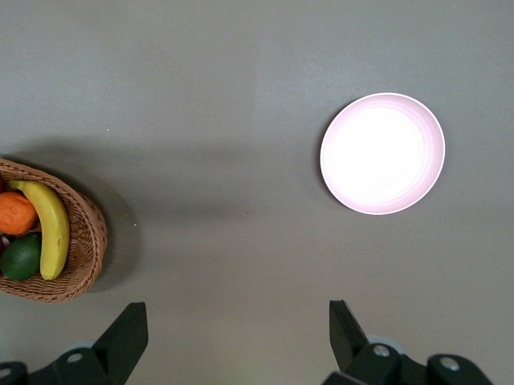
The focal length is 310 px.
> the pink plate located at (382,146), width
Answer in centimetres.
19.7cm
